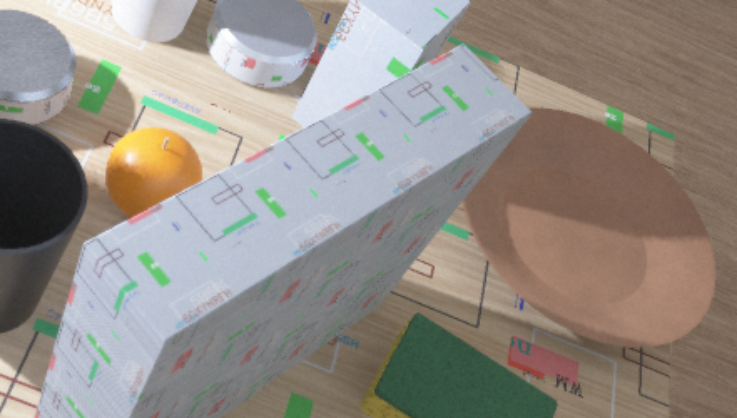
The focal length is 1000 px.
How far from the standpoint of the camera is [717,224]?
2.228 m

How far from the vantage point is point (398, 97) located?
52.6 cm

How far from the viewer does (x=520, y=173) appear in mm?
848

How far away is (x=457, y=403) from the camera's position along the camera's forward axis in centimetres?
65.9

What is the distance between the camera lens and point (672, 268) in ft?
2.762

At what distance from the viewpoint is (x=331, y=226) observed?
0.460m

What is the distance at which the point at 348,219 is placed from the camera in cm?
46.6

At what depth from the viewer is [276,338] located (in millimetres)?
548

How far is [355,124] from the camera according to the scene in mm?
503
